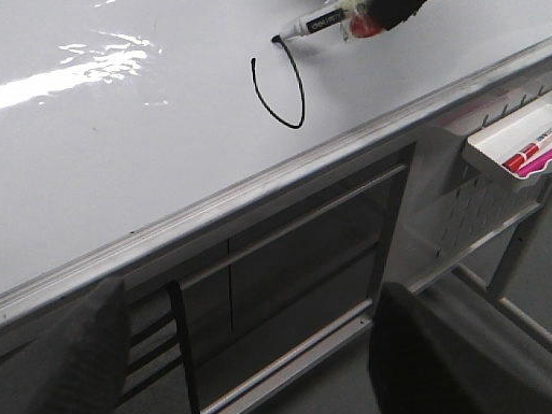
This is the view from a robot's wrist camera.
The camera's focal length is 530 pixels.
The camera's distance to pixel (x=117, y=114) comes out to 0.34 meters.
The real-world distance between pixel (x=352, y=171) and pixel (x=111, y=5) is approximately 0.26 meters.
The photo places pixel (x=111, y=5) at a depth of 0.33 meters.
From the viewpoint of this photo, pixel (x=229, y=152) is 0.39 meters away.
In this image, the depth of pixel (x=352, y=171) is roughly 0.49 meters.
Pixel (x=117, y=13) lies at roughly 0.34 meters from the camera.
